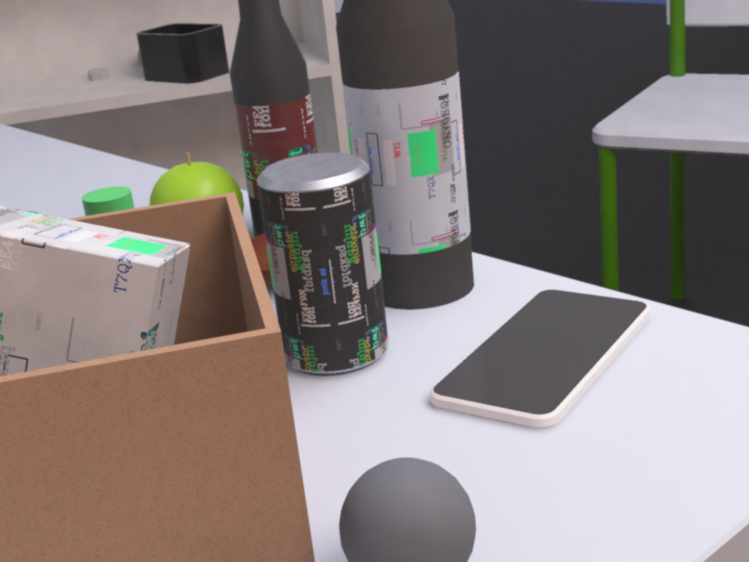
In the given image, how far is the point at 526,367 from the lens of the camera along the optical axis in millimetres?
631

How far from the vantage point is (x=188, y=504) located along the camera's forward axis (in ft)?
1.500

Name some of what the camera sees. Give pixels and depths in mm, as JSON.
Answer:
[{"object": "phone", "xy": [541, 358], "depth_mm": 639}]

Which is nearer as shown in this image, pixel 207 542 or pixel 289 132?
pixel 207 542

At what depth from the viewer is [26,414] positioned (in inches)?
16.87

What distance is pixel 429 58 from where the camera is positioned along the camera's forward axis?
68.4 centimetres

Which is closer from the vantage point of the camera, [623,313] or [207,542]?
[207,542]

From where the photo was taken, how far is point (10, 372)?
0.472 metres

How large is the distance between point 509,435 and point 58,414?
245 millimetres

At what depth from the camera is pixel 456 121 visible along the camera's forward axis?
2.344 ft

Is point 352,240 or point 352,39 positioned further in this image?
point 352,39

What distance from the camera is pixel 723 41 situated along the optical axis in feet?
14.949

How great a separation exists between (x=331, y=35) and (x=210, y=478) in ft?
4.475

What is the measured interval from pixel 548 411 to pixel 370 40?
254mm

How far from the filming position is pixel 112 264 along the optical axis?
463mm

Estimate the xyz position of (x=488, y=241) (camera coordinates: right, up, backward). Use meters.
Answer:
(0.276, 0.096, -2.692)

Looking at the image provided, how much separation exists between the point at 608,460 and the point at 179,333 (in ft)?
0.828

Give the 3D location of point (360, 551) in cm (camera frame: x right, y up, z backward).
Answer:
(-0.6, -10.8, -44.4)
